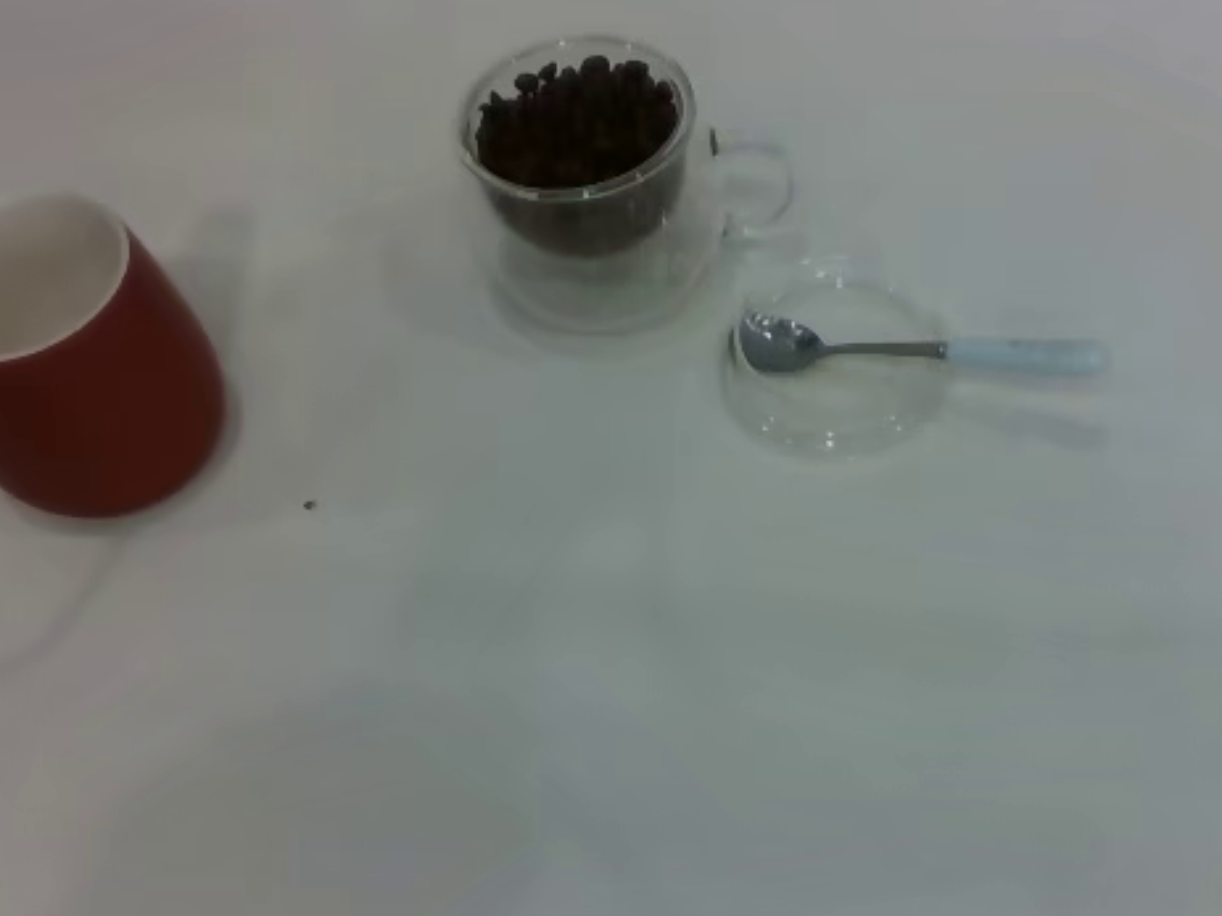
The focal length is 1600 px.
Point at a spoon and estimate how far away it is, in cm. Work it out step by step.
Location: (779, 347)
Opposite edges: (739, 341), (1099, 371)
Size in pixels = sqrt((1099 - 739)^2 + (371 - 341)^2) = 361 px
Physical size: about 13.4 cm
Distance = focal length * physical size / size in pixels = 1600 * 13.4 / 361 = 59.4 cm
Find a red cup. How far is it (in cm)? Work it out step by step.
Location: (69, 362)
Opposite edges: (65, 196), (65, 513)
Size in pixels = 513 - 196 = 317 px
Physical size: about 10.9 cm
Distance = focal length * physical size / size in pixels = 1600 * 10.9 / 317 = 55.0 cm
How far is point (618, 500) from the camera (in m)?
0.577
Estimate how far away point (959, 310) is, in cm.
61.2
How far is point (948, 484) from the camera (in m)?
0.571
